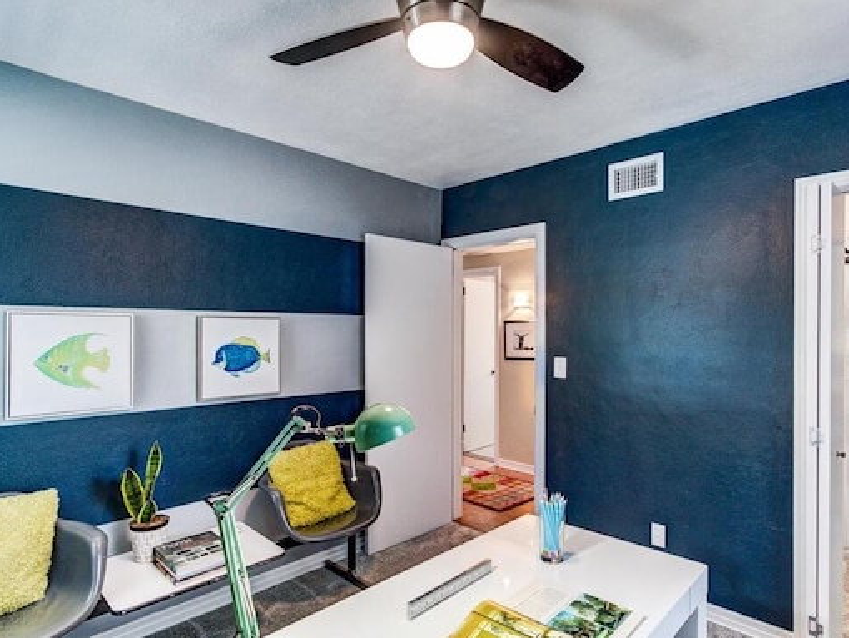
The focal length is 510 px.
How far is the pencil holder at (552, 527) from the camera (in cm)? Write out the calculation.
Opposite edges: (552, 493), (552, 562)
Real span ≈ 24.4 cm
Span in the image = 562 - 493 = 69 px
Distance = focal length × real span / span in the image = 510 × 24.4 / 69 = 180.3 cm
